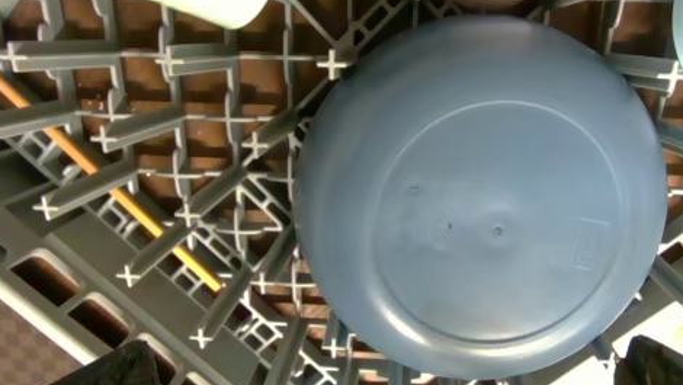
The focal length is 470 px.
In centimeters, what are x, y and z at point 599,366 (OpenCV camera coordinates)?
(18.2, 12.3, 31.4)

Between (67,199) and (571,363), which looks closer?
(67,199)

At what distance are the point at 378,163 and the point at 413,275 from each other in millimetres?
57

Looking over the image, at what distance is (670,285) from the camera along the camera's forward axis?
10.14 inches

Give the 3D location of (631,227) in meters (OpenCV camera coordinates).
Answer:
(0.135, 0.016, 0.207)

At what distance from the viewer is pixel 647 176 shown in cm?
20.4

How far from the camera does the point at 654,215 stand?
8.23 inches

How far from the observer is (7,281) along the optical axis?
27.0 cm

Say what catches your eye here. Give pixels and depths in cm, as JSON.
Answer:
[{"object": "chopstick", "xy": [131, 205], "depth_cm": 32.9}, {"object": "upturned dark-blue bowl", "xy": [478, 195], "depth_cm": 20.9}]

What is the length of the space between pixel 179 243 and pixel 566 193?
0.235 metres

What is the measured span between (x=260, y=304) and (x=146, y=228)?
9.8 cm

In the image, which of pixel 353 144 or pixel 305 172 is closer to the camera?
pixel 353 144

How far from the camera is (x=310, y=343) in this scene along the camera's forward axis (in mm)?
361

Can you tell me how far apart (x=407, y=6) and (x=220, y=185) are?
0.156 meters

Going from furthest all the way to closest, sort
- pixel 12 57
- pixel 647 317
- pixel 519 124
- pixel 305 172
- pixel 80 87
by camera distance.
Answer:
1. pixel 80 87
2. pixel 647 317
3. pixel 12 57
4. pixel 305 172
5. pixel 519 124

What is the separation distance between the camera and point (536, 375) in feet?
1.078

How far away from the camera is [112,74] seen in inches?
12.23

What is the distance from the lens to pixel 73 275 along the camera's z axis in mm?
300
